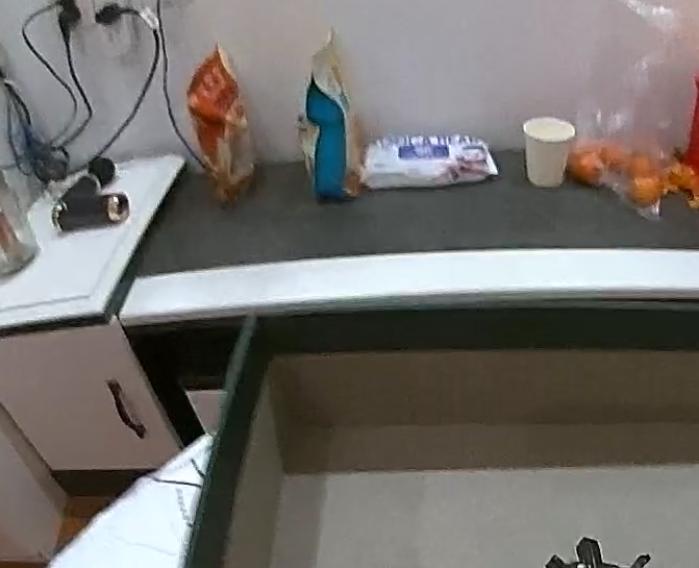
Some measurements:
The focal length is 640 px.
Compute the depth of the spot at column 147, row 395 in camera coordinates.
=> Along the camera's viewing axis, the spot at column 147, row 395 is 35.7 inches out.
Compute the depth of the spot at column 610, row 19 in camera coordinates.
=> Along the camera's viewing axis, the spot at column 610, row 19 is 31.2 inches out.
Compute the depth of the spot at column 235, row 523 in camera coordinates.
=> Along the camera's viewing axis, the spot at column 235, row 523 is 6.5 inches out.
Compute the depth of the spot at column 467, row 476 in camera coordinates.
=> Along the camera's viewing axis, the spot at column 467, row 476 is 8.0 inches out.
Compute the depth of the spot at column 433, row 10 in camera coordinates.
=> Along the camera's viewing axis, the spot at column 433, row 10 is 35.4 inches out.
Compute the depth of the spot at column 587, row 118 in camera coordinates.
=> Along the camera's viewing axis, the spot at column 587, row 118 is 35.8 inches out.
Where along the depth axis is the spot at column 398, row 482, counting from the camera?
=> Along the camera's viewing axis, the spot at column 398, row 482 is 8.2 inches out.
Length of the straight line joining the spot at column 587, row 118 and the spot at column 467, row 476?
=> distance from the spot at column 587, row 118 to the spot at column 467, row 476 is roughly 32.8 inches
